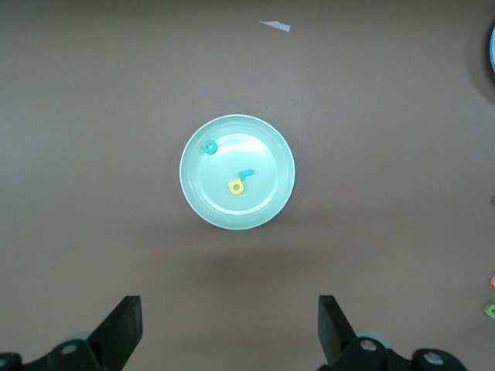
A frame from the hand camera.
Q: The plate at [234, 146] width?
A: Around 198 mm
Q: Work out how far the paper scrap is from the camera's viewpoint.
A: Around 514 mm
